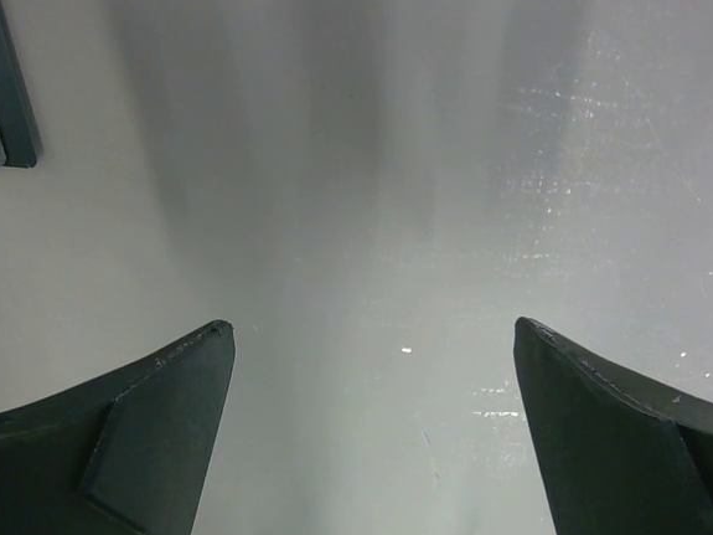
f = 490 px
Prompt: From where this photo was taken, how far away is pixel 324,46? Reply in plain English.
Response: Roughly 15.4 cm.

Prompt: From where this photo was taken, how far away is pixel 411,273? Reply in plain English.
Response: Roughly 19.8 cm.

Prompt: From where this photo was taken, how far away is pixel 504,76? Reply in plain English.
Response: Roughly 15.8 cm.

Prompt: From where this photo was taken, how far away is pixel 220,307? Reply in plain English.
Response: Roughly 20.8 cm.

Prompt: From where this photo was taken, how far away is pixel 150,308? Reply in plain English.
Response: Roughly 20.9 cm.

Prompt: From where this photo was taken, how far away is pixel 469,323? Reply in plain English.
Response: Roughly 21.1 cm.

